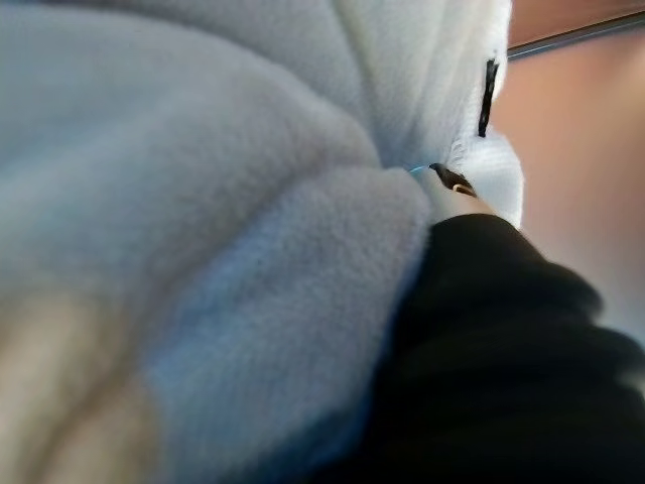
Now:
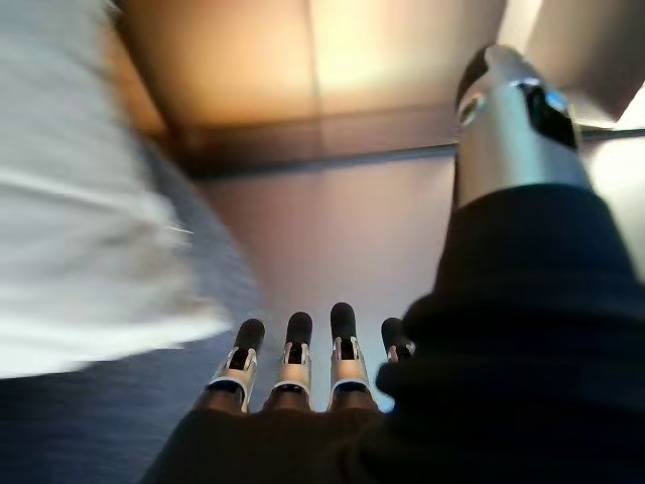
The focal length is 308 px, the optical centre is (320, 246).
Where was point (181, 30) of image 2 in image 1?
out of view
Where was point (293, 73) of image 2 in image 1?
out of view
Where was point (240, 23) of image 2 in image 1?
out of view
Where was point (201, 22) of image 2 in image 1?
out of view
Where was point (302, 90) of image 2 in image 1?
out of view
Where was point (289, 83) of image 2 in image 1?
out of view
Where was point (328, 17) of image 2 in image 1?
out of view
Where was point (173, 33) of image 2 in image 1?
out of view
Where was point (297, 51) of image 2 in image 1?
out of view
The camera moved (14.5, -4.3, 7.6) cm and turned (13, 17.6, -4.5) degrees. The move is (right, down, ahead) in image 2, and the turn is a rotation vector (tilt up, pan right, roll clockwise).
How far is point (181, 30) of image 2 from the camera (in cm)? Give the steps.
Same point in image 1: out of view, so can't triangulate
Depth by eye ≈ 65.1 cm
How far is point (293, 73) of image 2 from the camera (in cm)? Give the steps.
Same point in image 1: out of view, so can't triangulate
Depth by eye ≈ 72.6 cm
